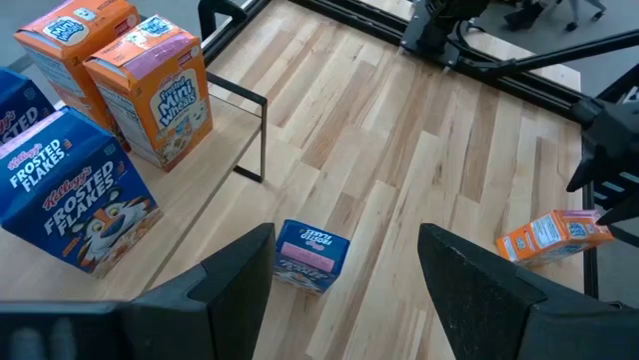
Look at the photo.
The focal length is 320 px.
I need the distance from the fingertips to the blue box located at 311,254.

8.8 in

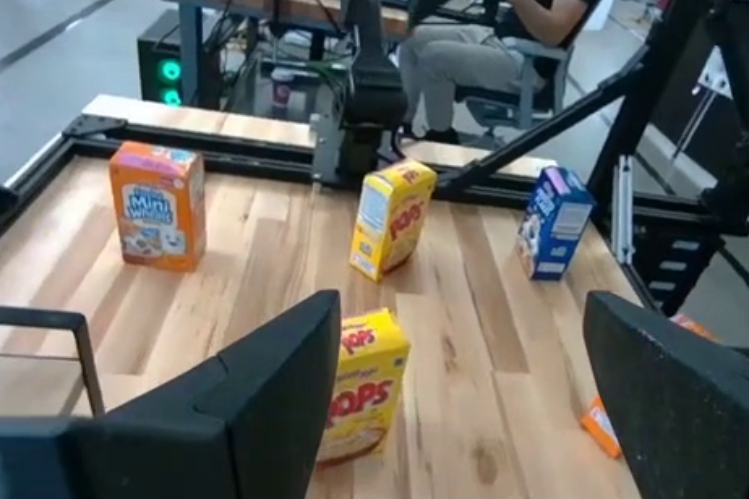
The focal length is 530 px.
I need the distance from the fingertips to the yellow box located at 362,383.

10.9 in

